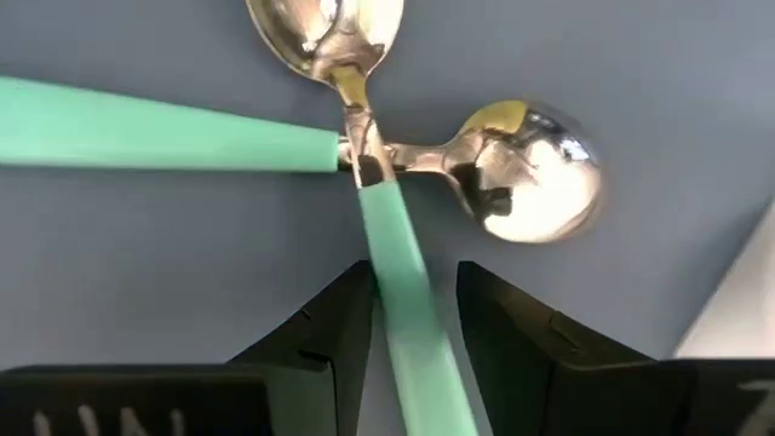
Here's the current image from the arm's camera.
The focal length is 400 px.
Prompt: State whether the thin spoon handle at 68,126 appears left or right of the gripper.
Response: Looks like left.

